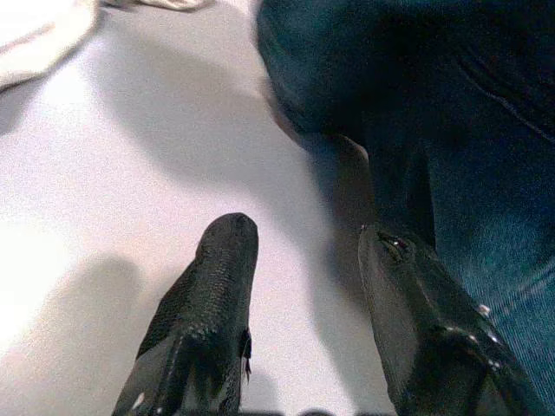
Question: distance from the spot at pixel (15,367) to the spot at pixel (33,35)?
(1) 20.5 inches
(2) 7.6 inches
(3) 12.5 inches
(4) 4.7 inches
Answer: 2

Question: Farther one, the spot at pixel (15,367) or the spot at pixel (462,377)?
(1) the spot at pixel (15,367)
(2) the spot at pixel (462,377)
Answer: 1

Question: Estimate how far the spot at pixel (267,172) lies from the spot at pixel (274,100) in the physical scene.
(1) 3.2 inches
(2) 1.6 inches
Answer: 1

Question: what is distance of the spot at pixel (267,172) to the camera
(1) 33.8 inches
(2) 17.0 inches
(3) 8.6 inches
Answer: 3

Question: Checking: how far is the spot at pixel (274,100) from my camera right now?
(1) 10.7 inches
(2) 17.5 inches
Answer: 1

